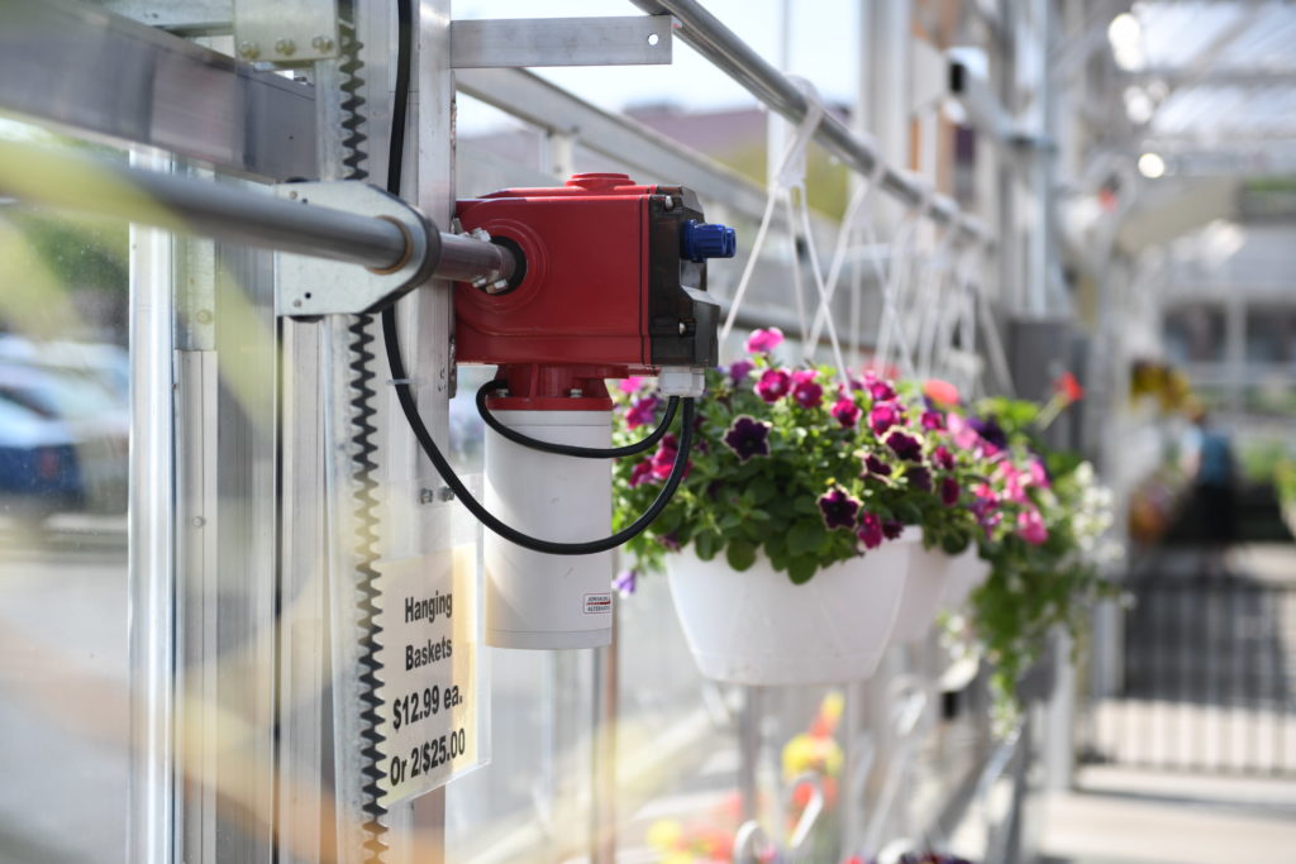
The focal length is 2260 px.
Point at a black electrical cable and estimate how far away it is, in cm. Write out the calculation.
Pixel: (568, 448)
Opposite edges: (477, 413), (658, 440)
Size in pixels = sqrt((658 - 477)^2 + (440 - 413)^2) = 183 px
True size ≈ 16.0 cm
Distance = focal length * true size / size in pixels = 2260 * 16.0 / 183 = 197.6 cm
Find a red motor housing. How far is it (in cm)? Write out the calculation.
Pixel: (590, 287)
Opposite edges: (454, 337), (733, 235)
Size in pixels = sqrt((733 - 454)^2 + (337 - 235)^2) = 297 px
True size ≈ 25.1 cm
Distance = focal length * true size / size in pixels = 2260 * 25.1 / 297 = 191.0 cm
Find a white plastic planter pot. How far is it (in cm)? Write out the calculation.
Pixel: (789, 617)
Opposite edges: (682, 624), (897, 607)
Size in pixels = sqrt((897 - 682)^2 + (624 - 607)^2) = 216 px
True size ≈ 23.5 cm
Distance = focal length * true size / size in pixels = 2260 * 23.5 / 216 = 245.9 cm
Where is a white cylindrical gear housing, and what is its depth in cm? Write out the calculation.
Pixel: (557, 518)
Opposite edges: (547, 647), (549, 411)
Size in pixels = sqrt((549 - 547)^2 + (647 - 411)^2) = 236 px
True size ≈ 20.9 cm
Distance = focal length * true size / size in pixels = 2260 * 20.9 / 236 = 200.1 cm
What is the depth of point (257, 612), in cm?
205.1
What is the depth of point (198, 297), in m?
2.039
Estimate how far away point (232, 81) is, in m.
1.911
